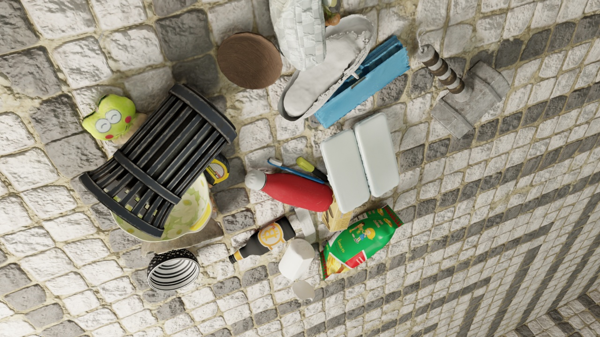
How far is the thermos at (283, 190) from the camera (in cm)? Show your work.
Opposite edges: (245, 175), (332, 202)
Real size across the view ~ 21.4 cm
Apparent size = sqrt((332 - 245)**2 + (202 - 175)**2) = 91 px
Focal length ~ 430 px
Distance = focal length * real size / apparent size = 430 * 21.4 / 91 = 101.1 cm
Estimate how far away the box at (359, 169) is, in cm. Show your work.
Opposite edges: (356, 123), (382, 195)
Real size across the view ~ 18.3 cm
Apparent size = sqrt((382 - 356)**2 + (195 - 123)**2) = 77 px
Distance = focal length * real size / apparent size = 430 * 18.3 / 77 = 102.2 cm
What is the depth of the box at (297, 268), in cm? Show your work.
Opposite edges: (299, 238), (299, 300)
Real size across the view ~ 17.1 cm
Apparent size = 300 - 238 = 62 px
Distance = focal length * real size / apparent size = 430 * 17.1 / 62 = 118.6 cm
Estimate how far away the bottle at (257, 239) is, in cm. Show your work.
Opposite edges: (229, 259), (291, 225)
Real size across the view ~ 18.4 cm
Apparent size = sqrt((291 - 229)**2 + (259 - 225)**2) = 71 px
Distance = focal length * real size / apparent size = 430 * 18.4 / 71 = 111.4 cm
